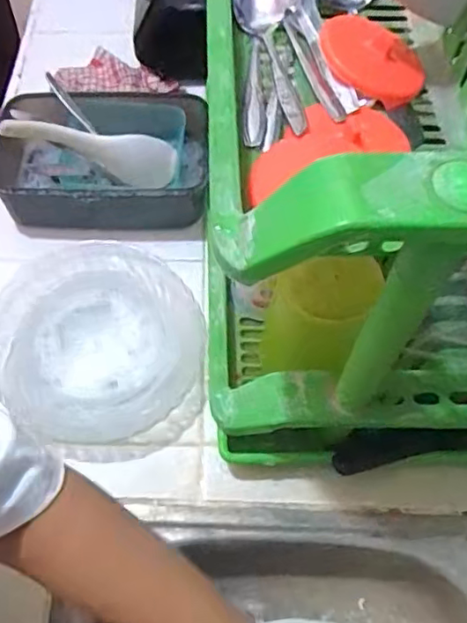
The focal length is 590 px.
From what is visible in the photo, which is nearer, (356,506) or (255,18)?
(255,18)

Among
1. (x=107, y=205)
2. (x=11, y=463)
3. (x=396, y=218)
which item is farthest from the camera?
(x=107, y=205)

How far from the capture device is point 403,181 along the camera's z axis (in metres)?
0.250

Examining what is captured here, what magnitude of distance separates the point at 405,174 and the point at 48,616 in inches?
16.27

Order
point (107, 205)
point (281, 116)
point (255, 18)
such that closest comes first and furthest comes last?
point (281, 116), point (255, 18), point (107, 205)

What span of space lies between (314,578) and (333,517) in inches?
3.79

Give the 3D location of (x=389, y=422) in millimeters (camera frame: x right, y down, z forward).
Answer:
(115, 82, 450)

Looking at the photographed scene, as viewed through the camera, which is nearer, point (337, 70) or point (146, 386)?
point (337, 70)

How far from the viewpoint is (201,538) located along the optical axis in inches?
19.70

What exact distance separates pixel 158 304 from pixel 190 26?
365mm

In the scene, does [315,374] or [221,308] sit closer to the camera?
[315,374]

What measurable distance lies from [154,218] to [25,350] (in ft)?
0.684

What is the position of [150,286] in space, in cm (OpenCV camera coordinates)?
(-8.1, -2.4, 57.1)

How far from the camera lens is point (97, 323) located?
56.1 cm

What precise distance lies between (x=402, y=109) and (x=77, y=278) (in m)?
0.331

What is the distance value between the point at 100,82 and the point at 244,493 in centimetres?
55.4

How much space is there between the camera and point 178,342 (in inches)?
21.43

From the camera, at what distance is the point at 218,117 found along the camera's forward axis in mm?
342

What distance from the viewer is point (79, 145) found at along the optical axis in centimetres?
61.2

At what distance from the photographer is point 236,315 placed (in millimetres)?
585

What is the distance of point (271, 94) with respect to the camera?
394mm

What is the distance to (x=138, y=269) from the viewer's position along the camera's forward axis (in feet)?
1.894

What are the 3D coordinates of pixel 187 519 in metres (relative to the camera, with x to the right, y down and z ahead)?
(-0.040, 0.175, 0.503)
